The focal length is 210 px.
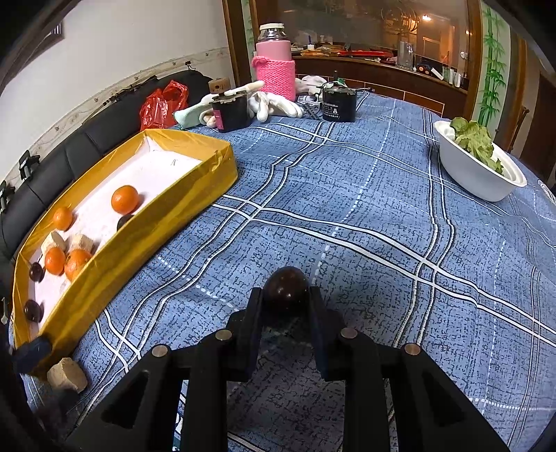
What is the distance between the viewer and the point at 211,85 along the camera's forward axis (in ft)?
0.807

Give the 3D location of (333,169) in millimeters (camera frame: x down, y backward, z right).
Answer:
(-71, -204, 50)

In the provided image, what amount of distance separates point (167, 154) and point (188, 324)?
25.6 centimetres

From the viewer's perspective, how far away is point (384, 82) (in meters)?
0.714

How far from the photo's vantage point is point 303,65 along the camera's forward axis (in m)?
0.866

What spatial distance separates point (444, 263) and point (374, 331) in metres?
0.079

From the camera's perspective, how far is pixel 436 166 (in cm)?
21.3

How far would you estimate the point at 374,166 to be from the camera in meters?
0.208

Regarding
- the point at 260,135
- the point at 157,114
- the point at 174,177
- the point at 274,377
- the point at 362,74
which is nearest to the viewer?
the point at 274,377

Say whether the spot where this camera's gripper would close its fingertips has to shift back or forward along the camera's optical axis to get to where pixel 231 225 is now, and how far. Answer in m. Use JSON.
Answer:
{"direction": "forward", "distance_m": 0.035}

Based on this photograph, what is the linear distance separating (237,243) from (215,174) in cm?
7.2

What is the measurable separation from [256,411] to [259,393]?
0.011 meters

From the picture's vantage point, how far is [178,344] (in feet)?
0.351

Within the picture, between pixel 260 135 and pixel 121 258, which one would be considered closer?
pixel 121 258

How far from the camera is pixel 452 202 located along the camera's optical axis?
0.171 metres

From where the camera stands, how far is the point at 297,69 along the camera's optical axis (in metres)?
0.903

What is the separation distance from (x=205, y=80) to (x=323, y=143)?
4.300 feet

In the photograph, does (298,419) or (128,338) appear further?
(128,338)

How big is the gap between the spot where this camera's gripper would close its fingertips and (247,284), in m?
0.025

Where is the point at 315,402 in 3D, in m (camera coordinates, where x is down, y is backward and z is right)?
(0.084, -0.086, 0.016)

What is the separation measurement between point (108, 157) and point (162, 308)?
28.3 centimetres

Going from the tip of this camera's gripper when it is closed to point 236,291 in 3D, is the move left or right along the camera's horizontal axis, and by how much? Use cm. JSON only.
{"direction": "left", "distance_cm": 3.1}

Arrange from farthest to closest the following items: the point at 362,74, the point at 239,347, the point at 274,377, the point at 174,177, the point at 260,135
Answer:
the point at 362,74 > the point at 260,135 > the point at 174,177 > the point at 274,377 > the point at 239,347

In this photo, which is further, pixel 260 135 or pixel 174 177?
pixel 260 135

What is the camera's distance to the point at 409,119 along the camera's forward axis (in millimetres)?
301

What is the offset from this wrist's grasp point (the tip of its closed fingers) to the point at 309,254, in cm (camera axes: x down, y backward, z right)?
(-2.6, -1.2, 1.6)

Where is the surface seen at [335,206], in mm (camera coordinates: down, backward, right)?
(-27, -169, 42)
